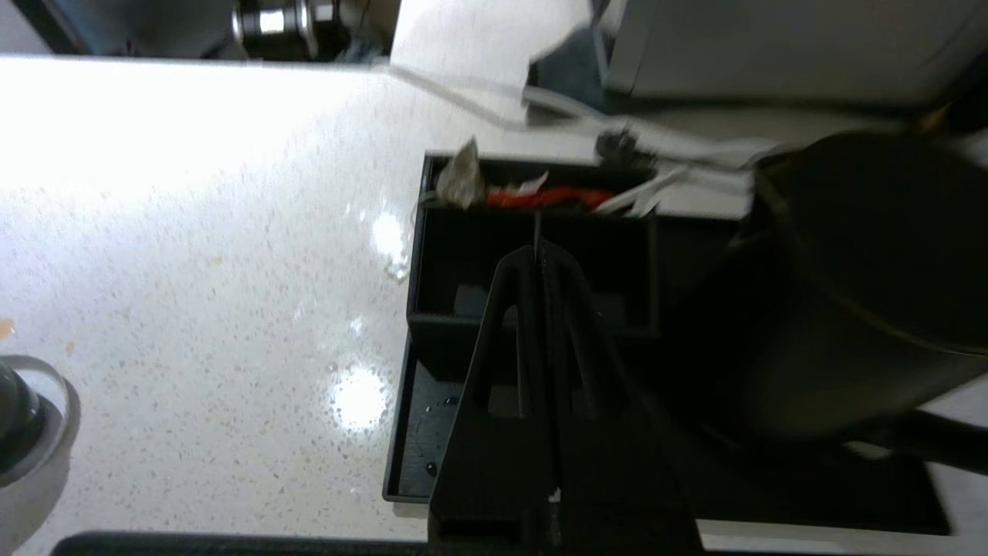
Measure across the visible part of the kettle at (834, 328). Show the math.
Actual size ~ 17.3 cm
Edge pixels: (821, 442), (858, 133)
Size in pixels = sqrt((858 - 821)**2 + (442 - 133)**2) = 311 px
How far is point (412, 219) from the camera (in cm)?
41.8
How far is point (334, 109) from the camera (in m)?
0.50
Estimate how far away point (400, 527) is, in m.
0.31
